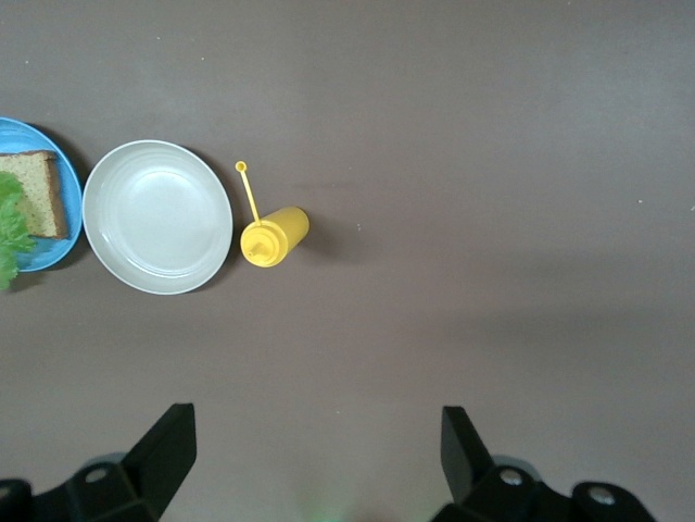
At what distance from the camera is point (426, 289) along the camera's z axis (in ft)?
1.835

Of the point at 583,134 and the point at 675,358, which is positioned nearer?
the point at 583,134

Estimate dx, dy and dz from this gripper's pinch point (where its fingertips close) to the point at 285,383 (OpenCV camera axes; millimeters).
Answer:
(-84, 114, 443)

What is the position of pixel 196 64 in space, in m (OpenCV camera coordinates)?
(-0.190, -0.243, 0.513)

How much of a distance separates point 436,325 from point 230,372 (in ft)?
0.989

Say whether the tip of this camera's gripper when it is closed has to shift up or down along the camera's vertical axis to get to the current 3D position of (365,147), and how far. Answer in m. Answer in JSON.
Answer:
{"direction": "up", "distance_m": 0.203}

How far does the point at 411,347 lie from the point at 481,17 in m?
0.417

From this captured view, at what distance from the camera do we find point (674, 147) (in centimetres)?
50.0

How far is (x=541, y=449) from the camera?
60.5 cm

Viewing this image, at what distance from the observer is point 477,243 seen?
0.541m

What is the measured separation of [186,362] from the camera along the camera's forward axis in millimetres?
609

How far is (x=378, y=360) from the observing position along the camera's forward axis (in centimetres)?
58.8

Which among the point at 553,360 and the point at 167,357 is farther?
the point at 167,357

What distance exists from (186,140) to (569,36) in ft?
1.568

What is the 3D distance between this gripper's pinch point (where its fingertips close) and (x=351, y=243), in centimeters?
39.6

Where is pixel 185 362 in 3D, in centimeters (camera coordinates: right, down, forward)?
(-24.1, 14.5, 61.0)

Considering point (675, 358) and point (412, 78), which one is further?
point (675, 358)

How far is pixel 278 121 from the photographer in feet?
1.714

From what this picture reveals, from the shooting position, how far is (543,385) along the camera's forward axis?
1.907 ft

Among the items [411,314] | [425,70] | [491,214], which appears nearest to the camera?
[425,70]

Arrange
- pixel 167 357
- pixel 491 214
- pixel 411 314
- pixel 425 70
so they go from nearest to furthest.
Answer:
1. pixel 425 70
2. pixel 491 214
3. pixel 411 314
4. pixel 167 357

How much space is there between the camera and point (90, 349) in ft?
2.017

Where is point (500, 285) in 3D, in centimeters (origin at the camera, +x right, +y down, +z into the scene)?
(19.7, 3.0, 55.2)

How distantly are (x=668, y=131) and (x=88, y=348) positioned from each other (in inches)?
32.47

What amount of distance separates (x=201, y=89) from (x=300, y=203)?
0.609 feet

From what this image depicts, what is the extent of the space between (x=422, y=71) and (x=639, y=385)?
0.509 meters

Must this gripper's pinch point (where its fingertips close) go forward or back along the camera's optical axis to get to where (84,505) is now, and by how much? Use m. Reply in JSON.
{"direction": "back", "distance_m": 0.070}
